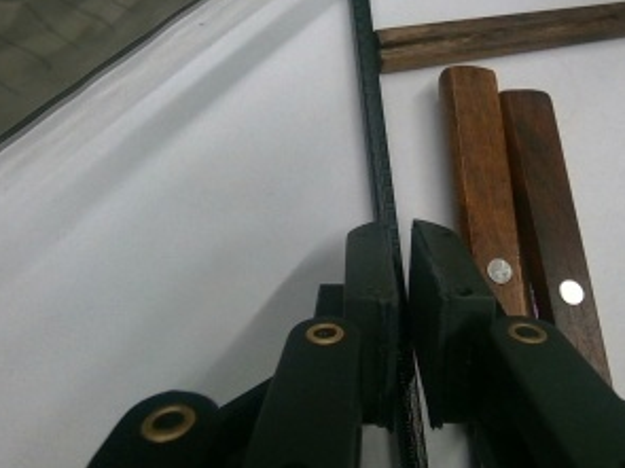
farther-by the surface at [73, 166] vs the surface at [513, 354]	60 mm
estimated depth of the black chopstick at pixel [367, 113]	131 mm
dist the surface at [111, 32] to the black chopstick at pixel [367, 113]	72 mm
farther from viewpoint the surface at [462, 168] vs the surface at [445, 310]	the surface at [462, 168]
